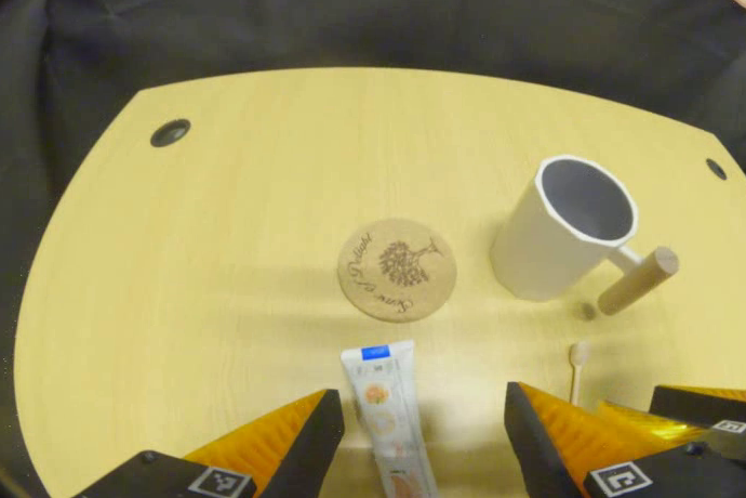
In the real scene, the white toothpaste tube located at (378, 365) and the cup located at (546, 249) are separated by 5.4 inches, point to point.
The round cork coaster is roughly 3.5 inches across.
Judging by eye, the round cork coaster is 10.1 inches from the camera.
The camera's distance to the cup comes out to 8.0 inches.
